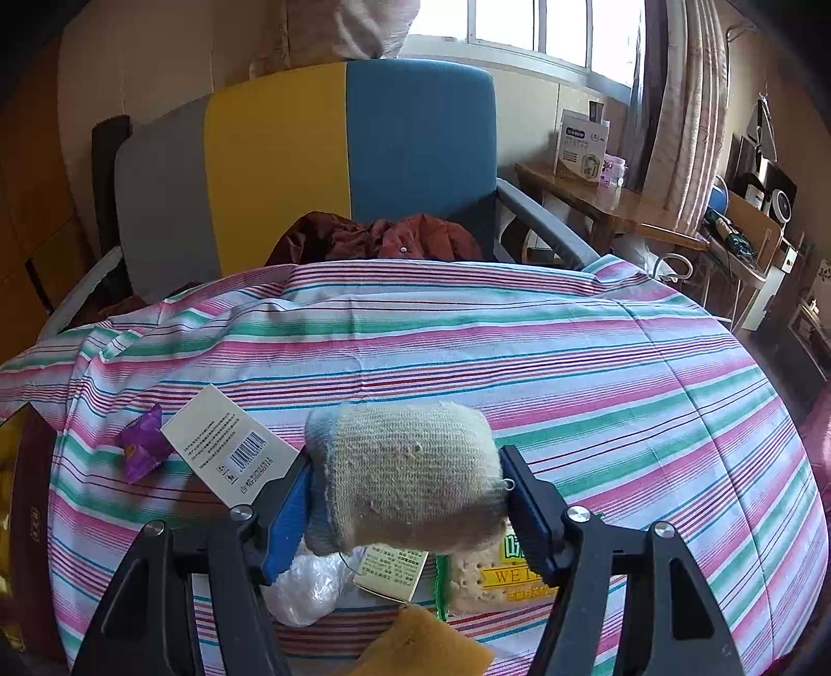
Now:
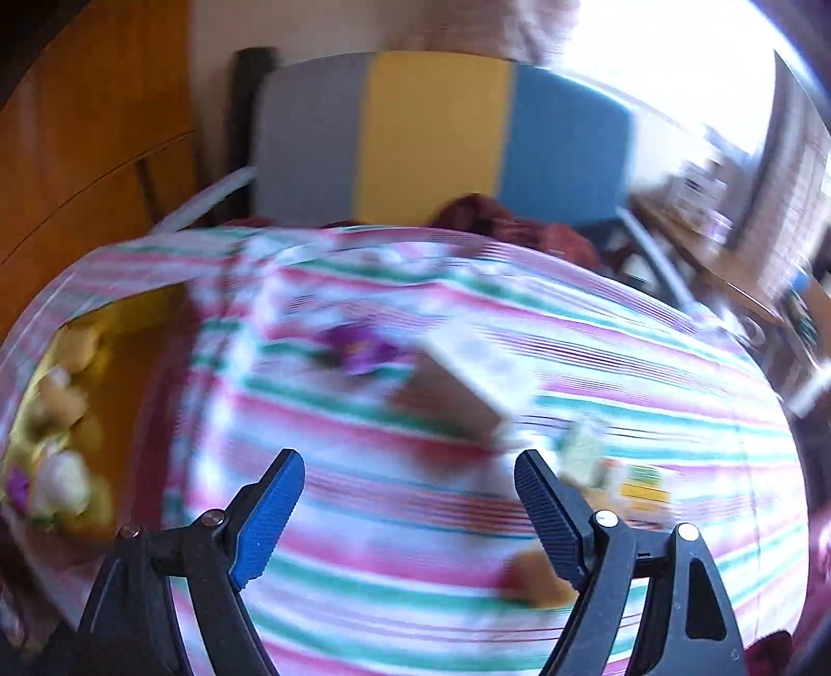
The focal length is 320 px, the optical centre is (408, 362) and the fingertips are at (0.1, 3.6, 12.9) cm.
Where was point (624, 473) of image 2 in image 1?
[486, 556]
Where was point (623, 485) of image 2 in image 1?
[486, 573]
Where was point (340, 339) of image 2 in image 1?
[126, 442]
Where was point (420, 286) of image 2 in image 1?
[214, 349]
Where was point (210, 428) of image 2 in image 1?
[61, 551]
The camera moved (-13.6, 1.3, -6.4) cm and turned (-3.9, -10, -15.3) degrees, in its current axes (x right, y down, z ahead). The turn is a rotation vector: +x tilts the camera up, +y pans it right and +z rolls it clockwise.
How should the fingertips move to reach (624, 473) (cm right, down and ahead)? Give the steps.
Match in image 1: (486, 556)
Lens distortion: too large to triangulate
Depth by eye ≈ 21.0 cm
Right of the camera ≈ 18.0 cm
Down from the camera ≈ 9.3 cm
From the fingertips = (right, down, depth) − fingertips = (18.0, 9.3, 21.0) − (0.1, 3.6, 12.9) = (17.9, 5.7, 8.1) cm
Is that point where the fingertips would close? no
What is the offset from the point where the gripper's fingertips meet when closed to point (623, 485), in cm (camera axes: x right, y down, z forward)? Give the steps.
Match in image 1: (486, 573)
Lens distortion: too large to triangulate
Depth by eye ≈ 20.3 cm
Right of the camera ≈ 17.5 cm
Down from the camera ≈ 10.0 cm
From the fingertips = (right, down, depth) − fingertips = (17.5, 10.0, 20.3) − (0.1, 3.6, 12.9) = (17.4, 6.4, 7.4) cm
Is that point where the fingertips would close? no
